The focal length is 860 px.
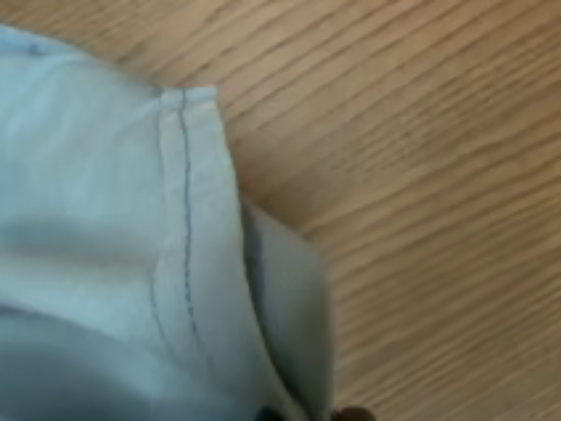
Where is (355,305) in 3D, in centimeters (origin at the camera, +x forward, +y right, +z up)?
(42.7, 3.8, -4.6)

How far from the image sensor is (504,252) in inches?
16.69

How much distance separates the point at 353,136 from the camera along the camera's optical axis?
42.7 centimetres

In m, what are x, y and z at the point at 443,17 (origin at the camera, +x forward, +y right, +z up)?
(0.423, 0.082, 0.098)

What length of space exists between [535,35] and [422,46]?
0.189 feet

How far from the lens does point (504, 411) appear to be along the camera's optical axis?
0.426 meters

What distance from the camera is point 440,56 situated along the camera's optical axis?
0.424 metres

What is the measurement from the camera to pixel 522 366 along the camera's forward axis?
425mm

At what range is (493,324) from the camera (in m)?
0.425

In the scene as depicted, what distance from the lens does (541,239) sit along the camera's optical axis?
42.3cm

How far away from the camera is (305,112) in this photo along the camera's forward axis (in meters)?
0.427

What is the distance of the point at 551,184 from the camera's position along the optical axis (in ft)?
1.385

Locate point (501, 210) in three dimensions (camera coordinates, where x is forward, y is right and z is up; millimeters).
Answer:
(424, 110, 1)
